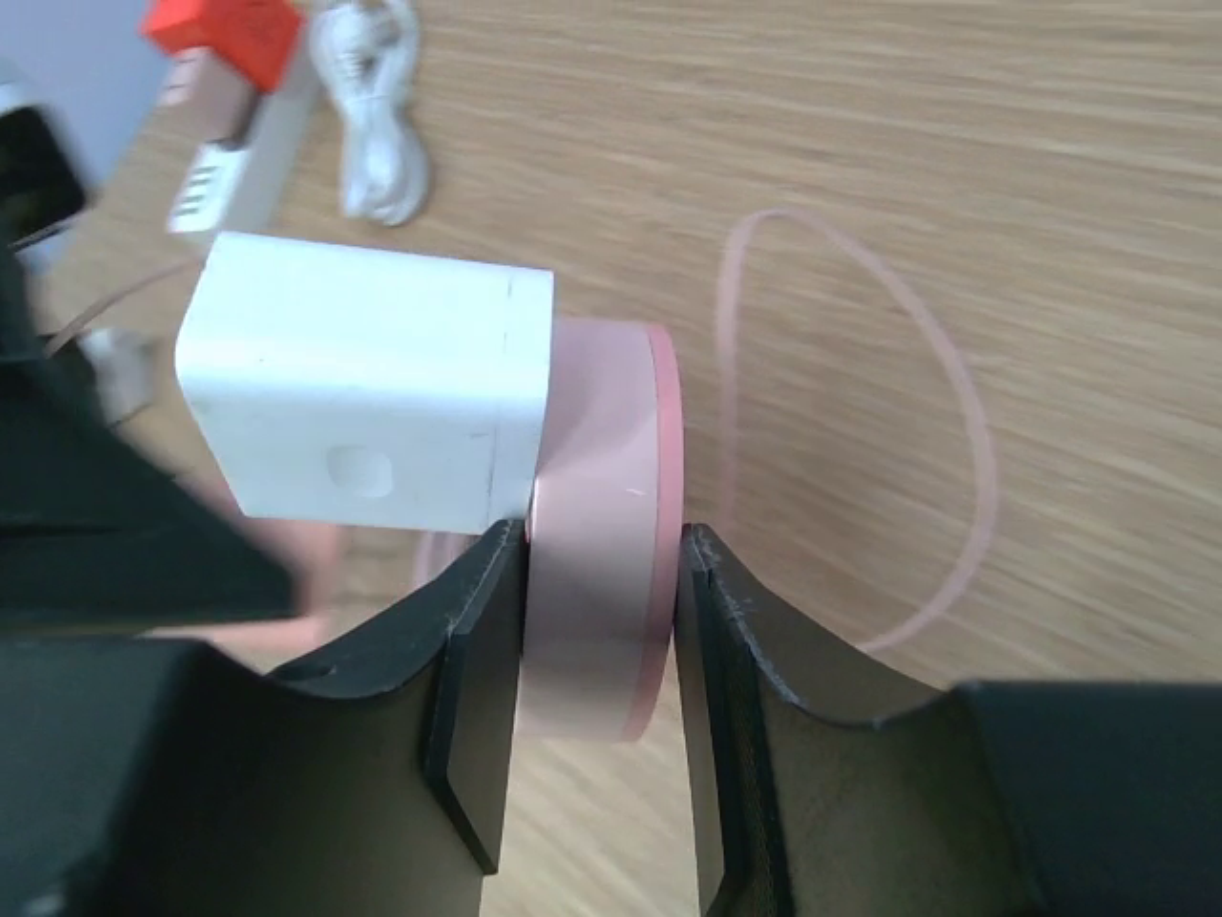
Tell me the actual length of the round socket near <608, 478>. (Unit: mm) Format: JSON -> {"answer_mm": 83}
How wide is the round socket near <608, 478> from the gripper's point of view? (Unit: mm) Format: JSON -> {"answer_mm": 26}
